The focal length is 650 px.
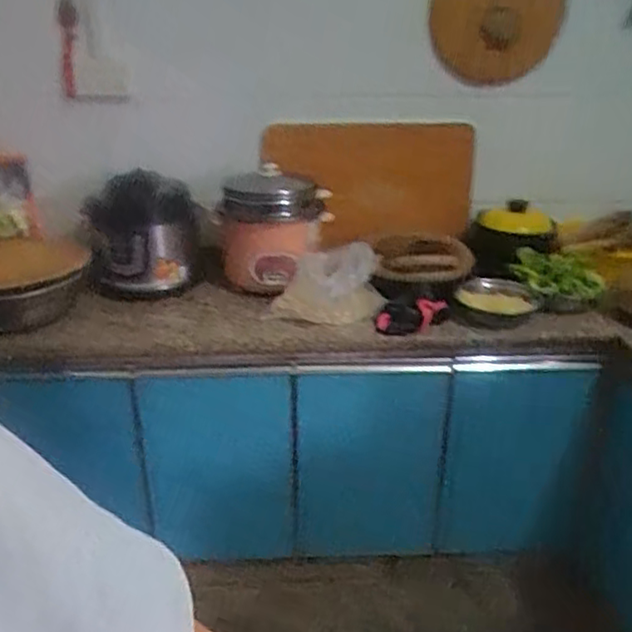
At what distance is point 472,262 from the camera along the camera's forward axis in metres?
1.540

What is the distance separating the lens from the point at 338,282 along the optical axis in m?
1.422

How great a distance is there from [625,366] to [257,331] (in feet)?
2.606

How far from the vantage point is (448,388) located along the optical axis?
1.505m

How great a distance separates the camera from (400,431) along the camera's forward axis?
1.477 m

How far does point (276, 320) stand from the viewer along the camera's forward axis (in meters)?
1.476

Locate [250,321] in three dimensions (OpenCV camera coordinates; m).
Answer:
(-0.150, 0.012, 1.495)

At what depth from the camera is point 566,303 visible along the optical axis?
1.495m

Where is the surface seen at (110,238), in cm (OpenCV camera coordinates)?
(-48.5, -18.3, 152.9)

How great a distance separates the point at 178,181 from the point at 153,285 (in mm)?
261

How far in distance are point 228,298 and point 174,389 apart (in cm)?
31.1

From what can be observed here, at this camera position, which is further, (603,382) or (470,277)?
(470,277)

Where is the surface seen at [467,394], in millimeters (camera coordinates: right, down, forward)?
(353, 183, 1508)

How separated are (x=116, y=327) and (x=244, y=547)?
0.689 meters

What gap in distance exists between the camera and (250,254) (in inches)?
63.09

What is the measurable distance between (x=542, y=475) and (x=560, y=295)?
40.6 centimetres

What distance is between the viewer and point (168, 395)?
1702mm

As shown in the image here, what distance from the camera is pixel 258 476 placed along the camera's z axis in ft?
5.652

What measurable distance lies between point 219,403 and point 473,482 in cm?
65.6

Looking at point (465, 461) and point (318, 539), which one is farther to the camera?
point (318, 539)

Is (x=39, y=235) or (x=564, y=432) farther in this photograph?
(x=39, y=235)
